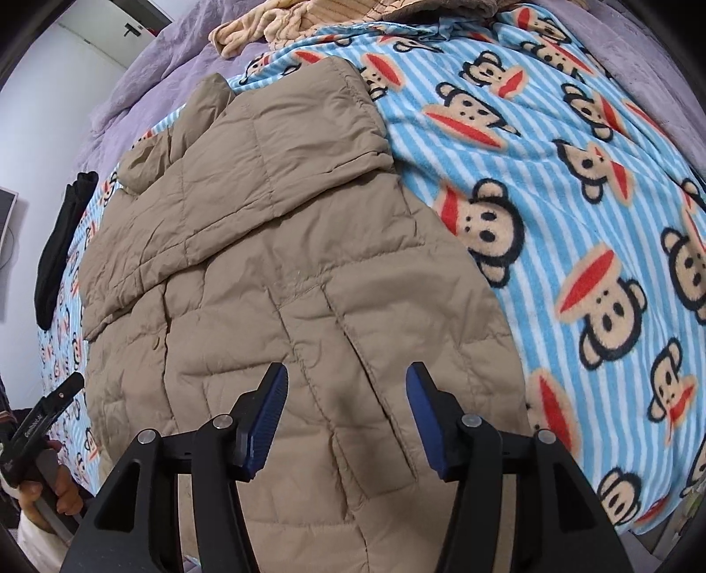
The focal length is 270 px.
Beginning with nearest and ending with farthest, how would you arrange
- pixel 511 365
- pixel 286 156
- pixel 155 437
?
pixel 155 437
pixel 511 365
pixel 286 156

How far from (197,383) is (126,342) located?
0.491 ft

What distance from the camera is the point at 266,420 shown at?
0.083m

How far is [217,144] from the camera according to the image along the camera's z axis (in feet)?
0.718

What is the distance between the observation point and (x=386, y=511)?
13.7cm

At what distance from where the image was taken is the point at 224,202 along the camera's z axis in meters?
0.203

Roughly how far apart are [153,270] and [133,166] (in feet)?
0.700

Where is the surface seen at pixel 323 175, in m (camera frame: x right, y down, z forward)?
(-0.016, -0.090, 0.180)

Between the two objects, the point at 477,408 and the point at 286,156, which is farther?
the point at 286,156

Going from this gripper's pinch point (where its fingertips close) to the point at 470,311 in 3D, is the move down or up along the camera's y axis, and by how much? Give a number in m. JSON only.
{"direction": "up", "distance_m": 0.031}

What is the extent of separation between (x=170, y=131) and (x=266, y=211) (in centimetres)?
27.8

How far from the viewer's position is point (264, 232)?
0.198 m

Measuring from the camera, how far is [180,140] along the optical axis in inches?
10.32

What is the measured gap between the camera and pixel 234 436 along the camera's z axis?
7.0cm

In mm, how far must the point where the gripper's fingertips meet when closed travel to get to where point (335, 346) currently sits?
44

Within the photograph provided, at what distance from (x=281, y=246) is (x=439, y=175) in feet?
0.424

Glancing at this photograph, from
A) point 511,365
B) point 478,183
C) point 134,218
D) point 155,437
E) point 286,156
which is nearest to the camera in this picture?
point 155,437

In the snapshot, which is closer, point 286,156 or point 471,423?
point 471,423

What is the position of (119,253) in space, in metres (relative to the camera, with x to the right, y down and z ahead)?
(-0.293, -0.062, 0.258)

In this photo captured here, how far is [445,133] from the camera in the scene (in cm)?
17.6

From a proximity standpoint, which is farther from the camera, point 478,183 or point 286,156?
point 286,156

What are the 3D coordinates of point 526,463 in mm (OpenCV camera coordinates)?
(55, 49, 58)

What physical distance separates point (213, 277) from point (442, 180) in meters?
0.201

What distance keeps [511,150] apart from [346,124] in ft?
0.432

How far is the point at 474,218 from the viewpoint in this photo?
17.3cm

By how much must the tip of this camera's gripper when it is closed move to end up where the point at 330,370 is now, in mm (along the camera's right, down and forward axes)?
(-11, 7, 39)

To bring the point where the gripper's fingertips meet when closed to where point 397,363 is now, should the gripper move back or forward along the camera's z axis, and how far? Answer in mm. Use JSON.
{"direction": "forward", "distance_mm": 29}
